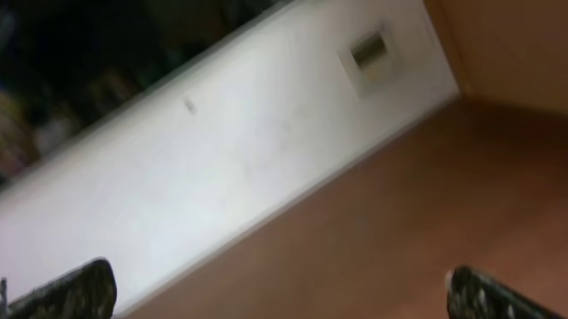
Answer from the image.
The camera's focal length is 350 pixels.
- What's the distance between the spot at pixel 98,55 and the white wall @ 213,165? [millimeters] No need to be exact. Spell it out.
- three hundred forty-two millimetres
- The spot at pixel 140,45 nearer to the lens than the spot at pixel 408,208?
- no
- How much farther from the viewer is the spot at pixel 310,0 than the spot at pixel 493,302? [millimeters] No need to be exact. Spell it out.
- six hundred sixty-four millimetres
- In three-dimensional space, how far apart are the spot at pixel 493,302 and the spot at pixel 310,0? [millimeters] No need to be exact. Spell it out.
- seven hundred sixty-four millimetres
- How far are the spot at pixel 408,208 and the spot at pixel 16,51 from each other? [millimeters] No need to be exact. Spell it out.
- eight hundred seventy-two millimetres
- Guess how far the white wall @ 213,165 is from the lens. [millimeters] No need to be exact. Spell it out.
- seven hundred ninety-eight millimetres
